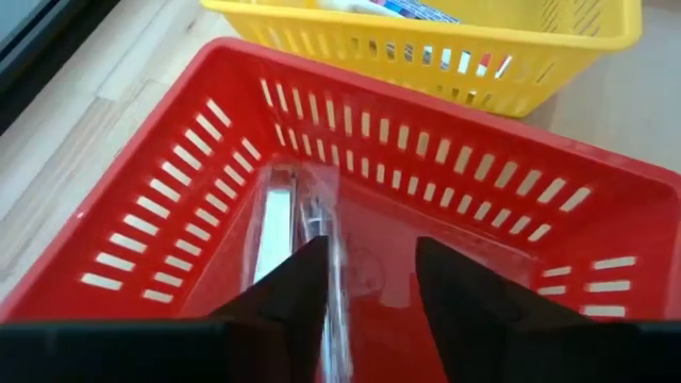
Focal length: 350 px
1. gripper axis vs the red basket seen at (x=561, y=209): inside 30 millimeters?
nope
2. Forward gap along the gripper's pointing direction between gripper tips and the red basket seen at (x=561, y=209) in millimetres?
6 millimeters
